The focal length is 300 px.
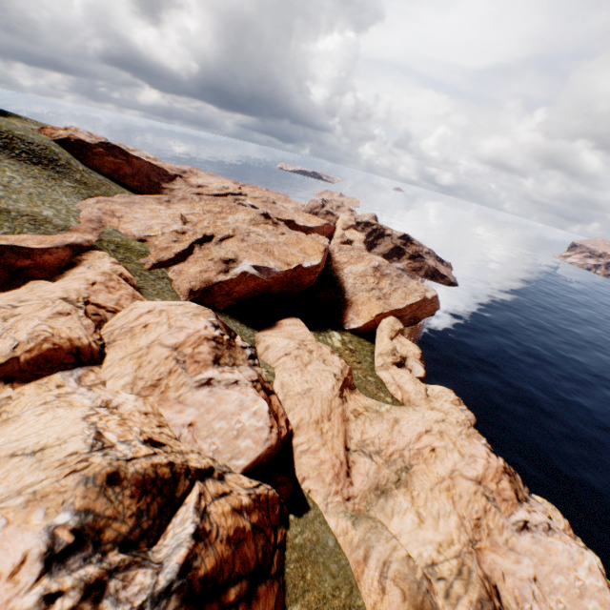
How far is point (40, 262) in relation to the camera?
2809cm

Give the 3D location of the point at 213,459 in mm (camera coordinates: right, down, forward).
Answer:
(-5558, 9458, 18625)

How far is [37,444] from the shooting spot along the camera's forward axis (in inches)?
477

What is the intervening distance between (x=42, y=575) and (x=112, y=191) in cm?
6198

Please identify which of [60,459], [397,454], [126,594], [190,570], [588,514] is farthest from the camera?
[588,514]

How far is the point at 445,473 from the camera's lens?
2423 centimetres

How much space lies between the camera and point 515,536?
21.9 meters

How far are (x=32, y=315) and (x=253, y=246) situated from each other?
32146mm

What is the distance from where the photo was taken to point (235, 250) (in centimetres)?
4350

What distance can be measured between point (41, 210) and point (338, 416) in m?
42.5

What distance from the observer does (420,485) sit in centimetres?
2370

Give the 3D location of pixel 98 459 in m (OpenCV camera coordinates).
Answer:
(-7.90, 5.93, 11.68)

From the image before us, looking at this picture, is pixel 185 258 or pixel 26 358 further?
pixel 185 258

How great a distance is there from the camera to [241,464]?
754 inches

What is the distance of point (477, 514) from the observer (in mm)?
22594

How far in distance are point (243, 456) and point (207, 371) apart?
6.41 m

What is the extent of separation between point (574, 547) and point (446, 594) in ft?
37.6

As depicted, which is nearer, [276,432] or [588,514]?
[276,432]

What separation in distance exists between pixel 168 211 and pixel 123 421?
4638 centimetres

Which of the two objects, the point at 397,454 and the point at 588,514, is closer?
the point at 397,454

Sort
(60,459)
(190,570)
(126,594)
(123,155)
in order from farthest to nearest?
(123,155), (60,459), (190,570), (126,594)

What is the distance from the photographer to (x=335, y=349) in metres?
44.1

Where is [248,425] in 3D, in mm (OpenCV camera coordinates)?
(-3727, 7925, 20047)
